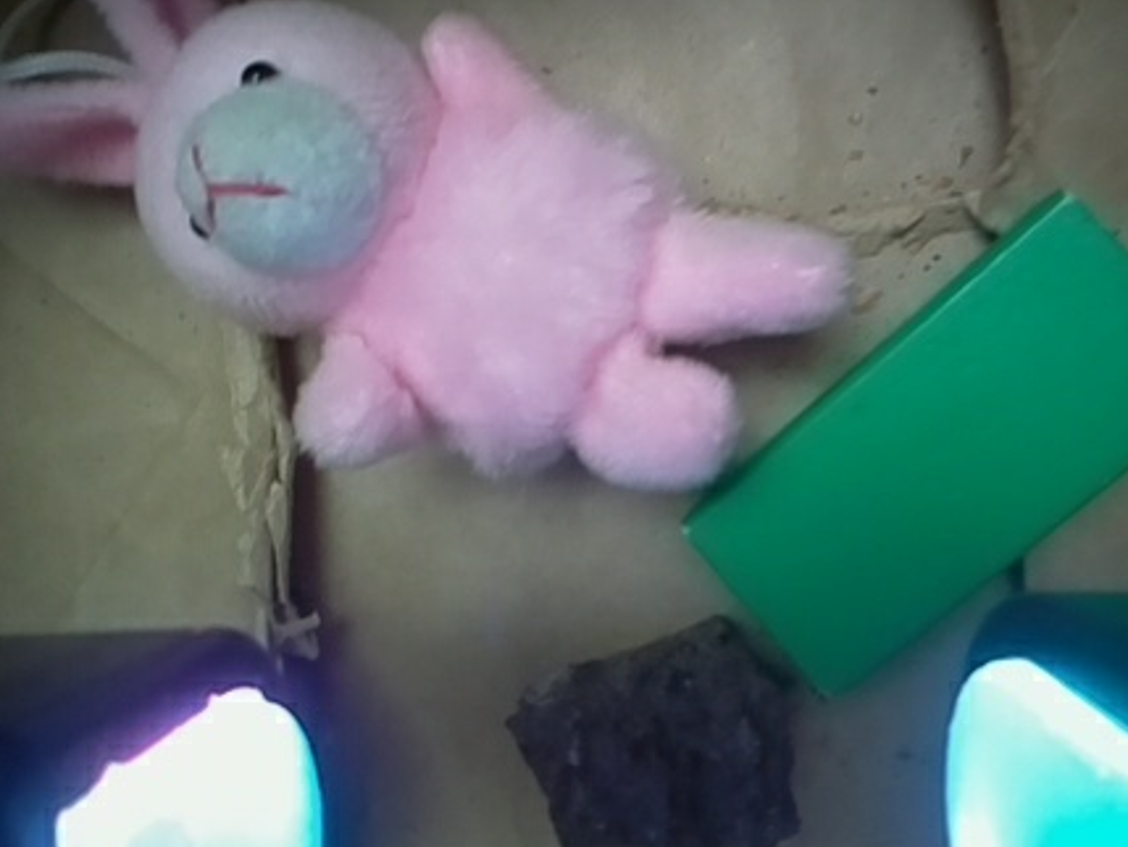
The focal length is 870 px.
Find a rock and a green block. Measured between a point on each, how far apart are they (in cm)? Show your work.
Rock: pixel (653, 745), depth ≈ 10.8 cm
Green block: pixel (1050, 364), depth ≈ 9.7 cm
Offset in the image plane ≈ 6.5 cm
Depth offset = 10.8 - 9.7 = 1.1 cm
Distance = sqrt(offset in the image plane^2 + depth offset^2) = sqrt(6.5^2 + 1.1^2) = 6.6 cm
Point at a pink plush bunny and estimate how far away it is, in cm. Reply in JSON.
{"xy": [495, 259], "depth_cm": 9.1}
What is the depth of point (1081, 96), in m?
0.108
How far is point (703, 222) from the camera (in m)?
0.096
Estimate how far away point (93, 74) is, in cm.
10.2
